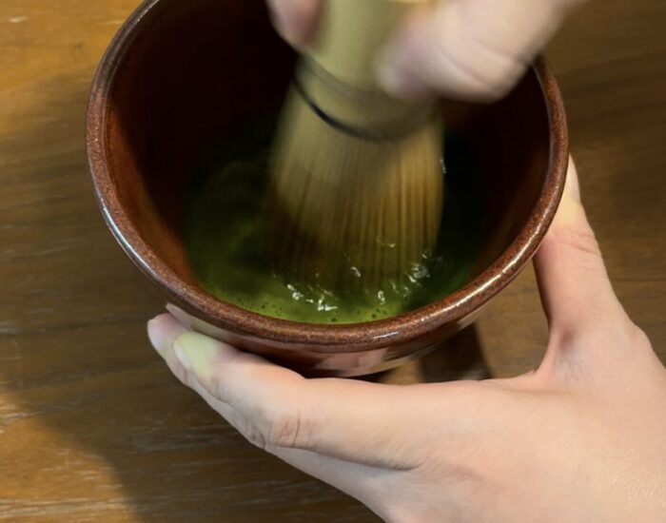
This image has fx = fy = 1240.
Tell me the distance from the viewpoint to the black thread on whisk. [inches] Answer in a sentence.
Measured from the camera, the black thread on whisk is 11.8 in away.
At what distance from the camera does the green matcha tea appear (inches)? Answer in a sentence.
Seen from the camera, the green matcha tea lies at a depth of 14.0 in.
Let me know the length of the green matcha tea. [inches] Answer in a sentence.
The longest visible dimension of the green matcha tea is 3.3 in.
